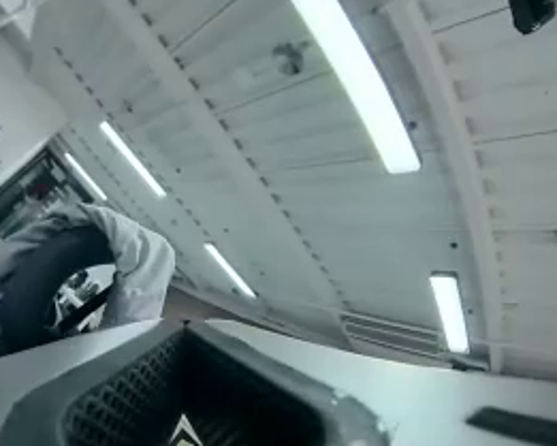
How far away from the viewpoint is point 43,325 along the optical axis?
0.21 meters

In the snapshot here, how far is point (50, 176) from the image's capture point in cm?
432.8

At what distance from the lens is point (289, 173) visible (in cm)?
308.6

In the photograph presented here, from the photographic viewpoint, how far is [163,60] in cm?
250.3

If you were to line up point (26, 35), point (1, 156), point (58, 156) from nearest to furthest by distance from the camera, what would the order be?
point (26, 35) < point (1, 156) < point (58, 156)

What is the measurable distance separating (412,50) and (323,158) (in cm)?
130.8

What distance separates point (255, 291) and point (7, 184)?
14.819ft

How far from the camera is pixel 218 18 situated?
204.0 cm

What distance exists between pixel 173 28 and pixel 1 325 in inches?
109.72

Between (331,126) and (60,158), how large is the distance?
446.3cm

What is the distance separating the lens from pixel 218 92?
2.67 metres

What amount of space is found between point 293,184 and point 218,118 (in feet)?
3.18

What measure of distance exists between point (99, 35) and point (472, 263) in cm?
418.4

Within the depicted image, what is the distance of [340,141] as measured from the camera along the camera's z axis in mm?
2502

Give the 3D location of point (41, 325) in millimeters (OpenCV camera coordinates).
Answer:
(-174, 88, 203)

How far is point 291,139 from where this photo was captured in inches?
107.77

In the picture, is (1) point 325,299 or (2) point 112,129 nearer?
(2) point 112,129

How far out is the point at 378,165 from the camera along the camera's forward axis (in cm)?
249.9

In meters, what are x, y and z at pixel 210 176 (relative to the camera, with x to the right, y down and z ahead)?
(-0.781, -0.541, 3.682)

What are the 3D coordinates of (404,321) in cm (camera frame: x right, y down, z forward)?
(153.5, 118.9, 402.2)

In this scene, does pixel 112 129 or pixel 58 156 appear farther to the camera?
pixel 58 156

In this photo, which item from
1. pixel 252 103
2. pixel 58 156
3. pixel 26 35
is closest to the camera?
pixel 252 103

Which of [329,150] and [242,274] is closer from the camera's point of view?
[329,150]
